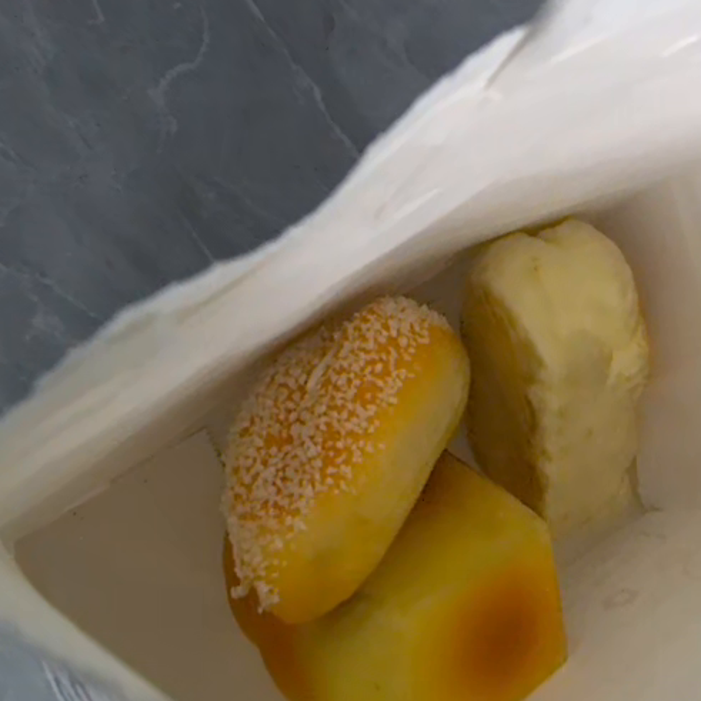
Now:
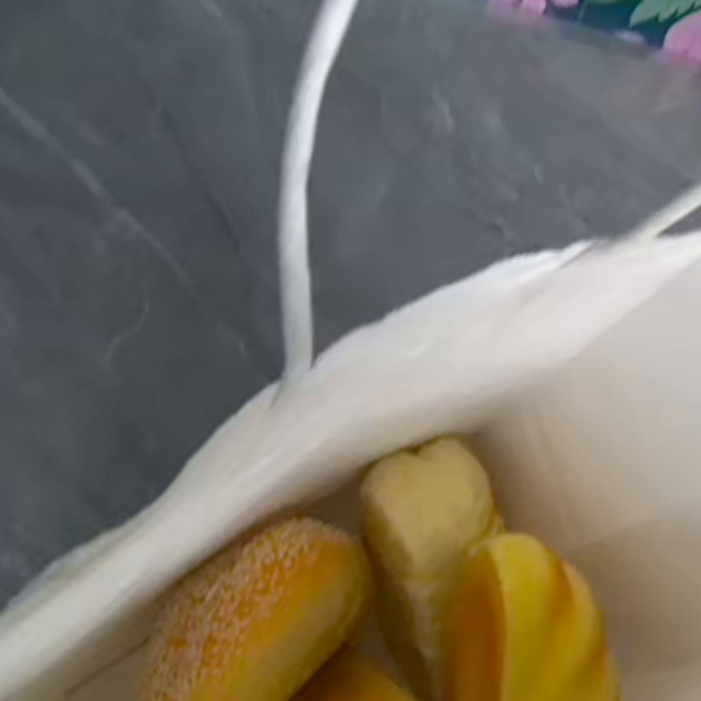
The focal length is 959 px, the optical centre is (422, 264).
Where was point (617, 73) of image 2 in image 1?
out of view
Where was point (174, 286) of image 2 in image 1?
[241, 14]
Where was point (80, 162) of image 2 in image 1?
out of view
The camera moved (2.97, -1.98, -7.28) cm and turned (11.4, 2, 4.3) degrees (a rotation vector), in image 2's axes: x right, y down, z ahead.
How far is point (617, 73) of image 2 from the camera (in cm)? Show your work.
In image 1: out of view, so can't triangulate
Estimated depth ≈ 61.5 cm
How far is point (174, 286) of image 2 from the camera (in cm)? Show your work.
In image 1: (241, 14)
Lens distortion: small, but non-square pixels can throw off triangulation
Estimated depth ≈ 45.8 cm
